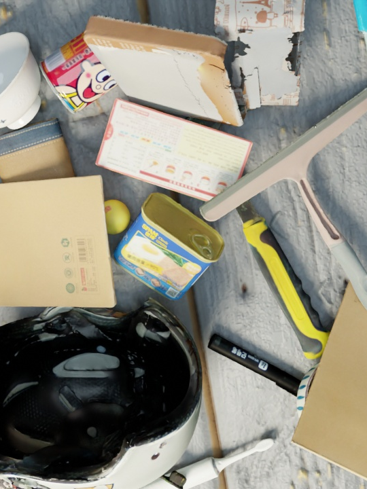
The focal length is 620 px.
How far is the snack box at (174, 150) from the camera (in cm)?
68.2
